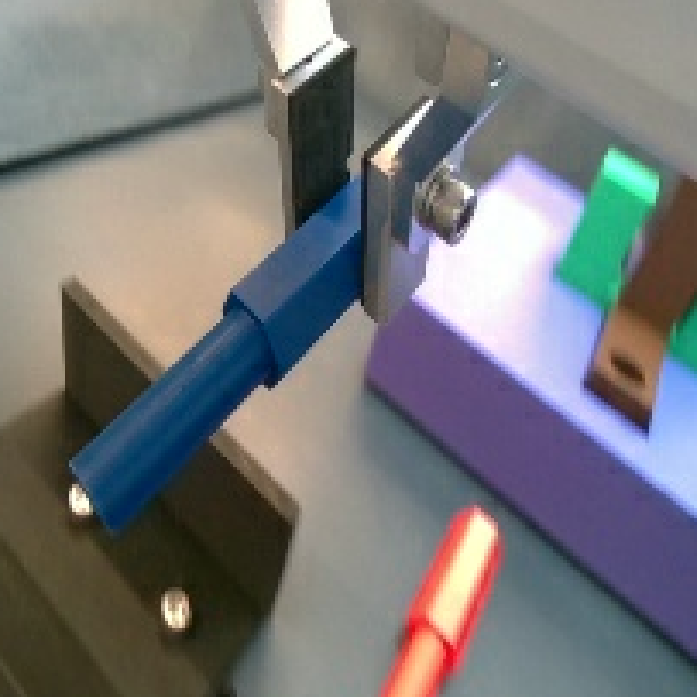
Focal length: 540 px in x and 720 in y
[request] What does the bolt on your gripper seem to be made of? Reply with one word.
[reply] Metal
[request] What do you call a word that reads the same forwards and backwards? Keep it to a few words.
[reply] a palindrome
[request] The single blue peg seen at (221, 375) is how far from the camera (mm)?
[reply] 120 mm
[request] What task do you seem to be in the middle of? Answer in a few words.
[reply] picking and placing pegs
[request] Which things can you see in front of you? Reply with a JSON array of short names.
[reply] ["blue peg", "red peg", "black bracket", "purple block", "green pieces", "brown piece with a hole", "screws", "gripper fingers"]
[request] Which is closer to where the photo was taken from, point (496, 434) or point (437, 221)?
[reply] Point (437, 221)
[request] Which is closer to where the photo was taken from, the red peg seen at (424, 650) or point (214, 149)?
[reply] The red peg seen at (424, 650)
